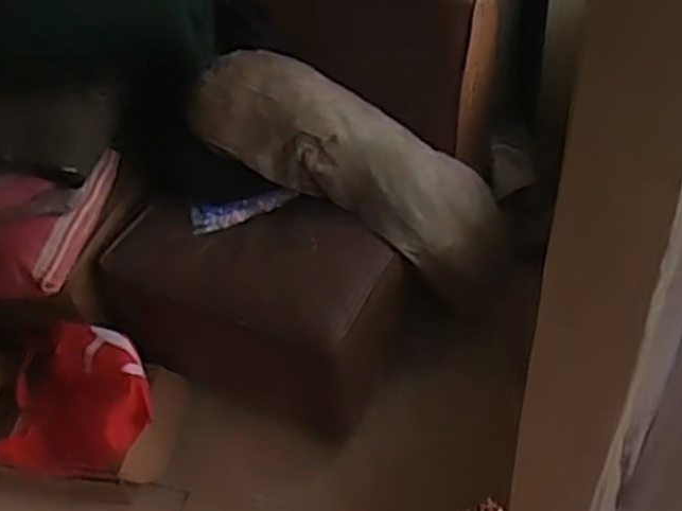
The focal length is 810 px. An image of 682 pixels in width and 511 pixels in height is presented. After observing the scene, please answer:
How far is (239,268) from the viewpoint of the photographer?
60.81 inches

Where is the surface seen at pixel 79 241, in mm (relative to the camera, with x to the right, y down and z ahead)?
(-508, -28, 1589)

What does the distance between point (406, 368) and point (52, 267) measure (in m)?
0.690

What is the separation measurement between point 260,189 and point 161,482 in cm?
60.8

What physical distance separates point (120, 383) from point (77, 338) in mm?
170

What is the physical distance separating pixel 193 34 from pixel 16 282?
0.566 meters

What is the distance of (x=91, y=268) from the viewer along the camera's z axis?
1597mm

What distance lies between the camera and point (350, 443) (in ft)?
5.045

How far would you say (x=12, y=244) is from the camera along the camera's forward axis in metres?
1.536

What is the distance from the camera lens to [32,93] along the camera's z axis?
153.7cm

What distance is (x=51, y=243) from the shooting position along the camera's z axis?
5.039 ft

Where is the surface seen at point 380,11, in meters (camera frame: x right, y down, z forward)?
(0.080, -0.495, 1.640)

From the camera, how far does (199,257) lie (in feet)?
5.164

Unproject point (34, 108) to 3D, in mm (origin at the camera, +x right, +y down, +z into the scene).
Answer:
(-578, -277, 1548)

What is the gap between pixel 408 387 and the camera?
1.555 m

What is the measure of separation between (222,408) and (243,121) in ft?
1.835

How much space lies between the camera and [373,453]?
1.542 meters

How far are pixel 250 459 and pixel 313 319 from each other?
1.009ft
